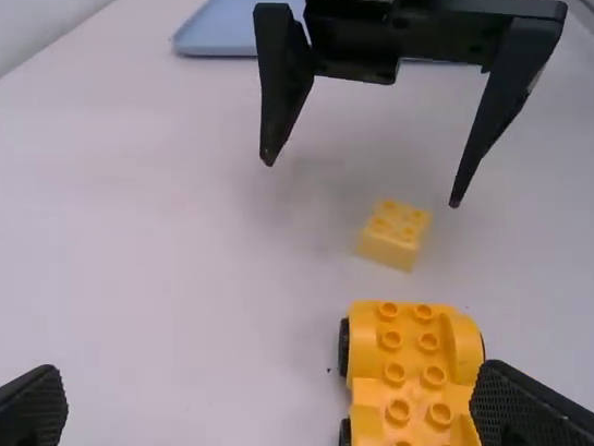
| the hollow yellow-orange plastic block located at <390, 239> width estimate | 3 centimeters |
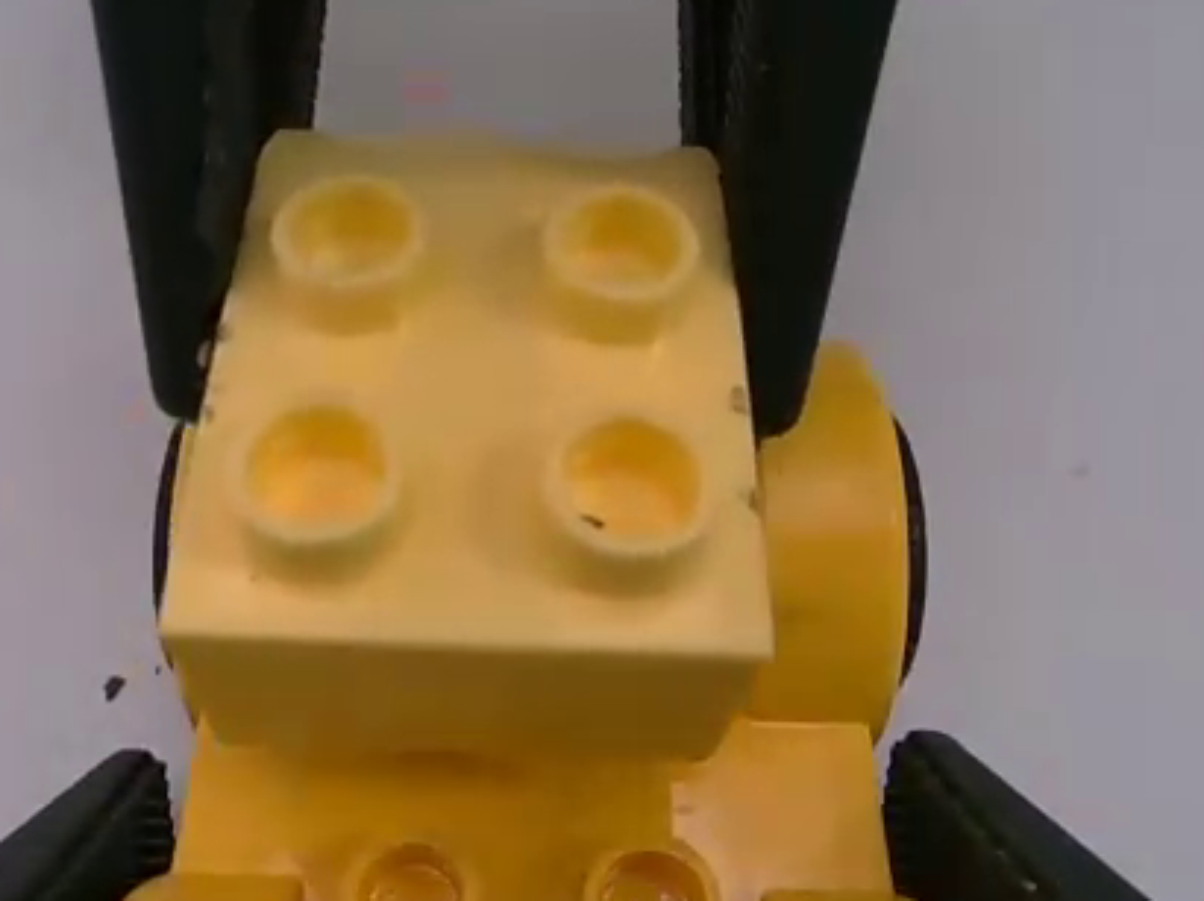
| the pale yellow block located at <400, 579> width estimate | 3 centimeters |
